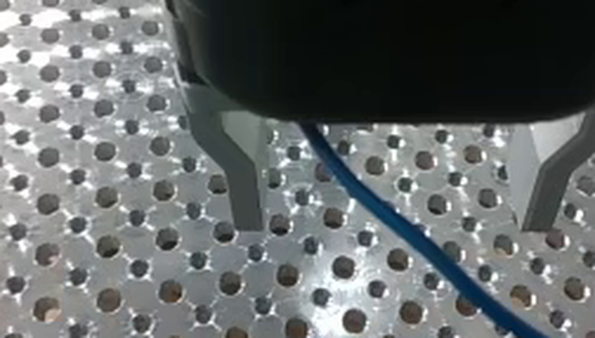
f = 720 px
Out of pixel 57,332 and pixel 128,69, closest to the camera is pixel 57,332.
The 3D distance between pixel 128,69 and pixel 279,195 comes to 8.5 centimetres.
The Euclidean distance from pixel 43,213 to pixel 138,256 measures 3.8 centimetres.
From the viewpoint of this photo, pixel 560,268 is 25.4 centimetres away.
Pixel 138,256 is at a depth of 25.4 centimetres.
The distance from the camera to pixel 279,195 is 26.8 centimetres.
